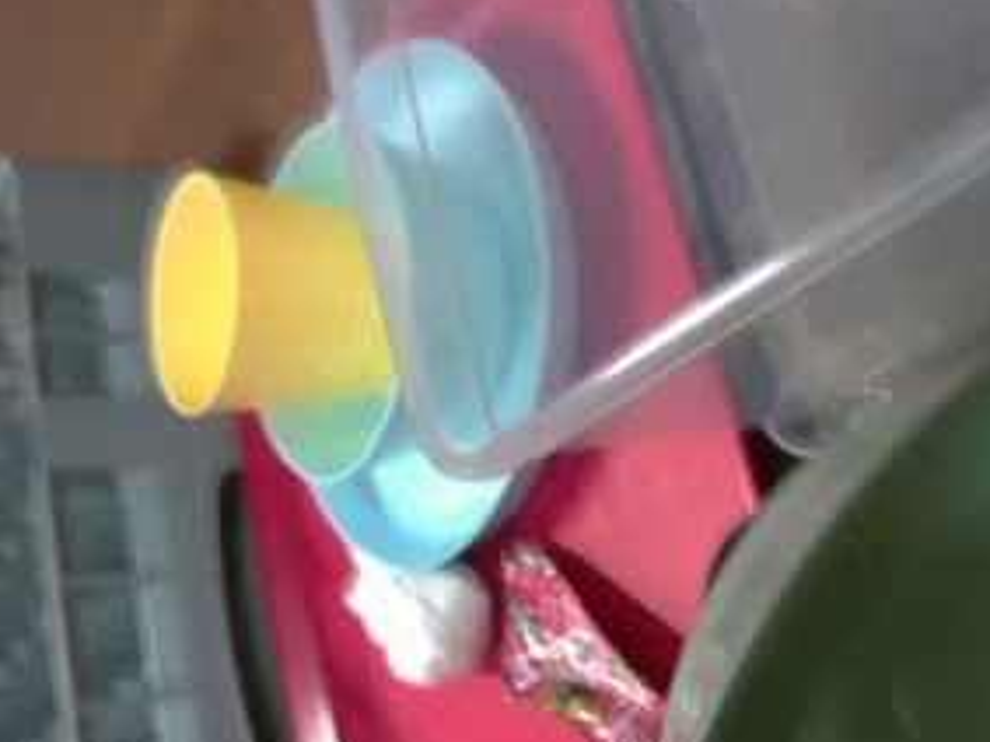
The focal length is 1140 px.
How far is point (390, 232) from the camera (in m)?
0.239
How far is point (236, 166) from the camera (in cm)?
58.5
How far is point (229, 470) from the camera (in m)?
0.516
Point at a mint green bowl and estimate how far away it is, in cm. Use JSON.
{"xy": [928, 649], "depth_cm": 11.4}
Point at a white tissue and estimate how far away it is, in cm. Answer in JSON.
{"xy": [425, 607], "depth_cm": 37.3}
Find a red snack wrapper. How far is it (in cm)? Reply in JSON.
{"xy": [571, 677], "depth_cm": 34.5}
